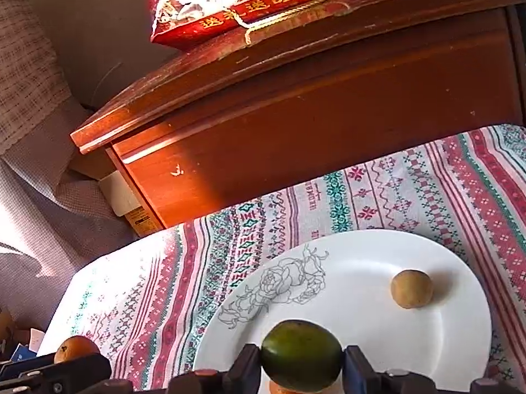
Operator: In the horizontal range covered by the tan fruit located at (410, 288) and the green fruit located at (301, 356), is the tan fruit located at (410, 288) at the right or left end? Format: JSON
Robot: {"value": "right"}
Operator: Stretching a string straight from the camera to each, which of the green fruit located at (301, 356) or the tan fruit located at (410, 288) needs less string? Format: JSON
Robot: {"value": "the green fruit"}
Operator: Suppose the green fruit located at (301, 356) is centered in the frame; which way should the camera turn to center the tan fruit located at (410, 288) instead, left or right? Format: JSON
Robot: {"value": "right"}
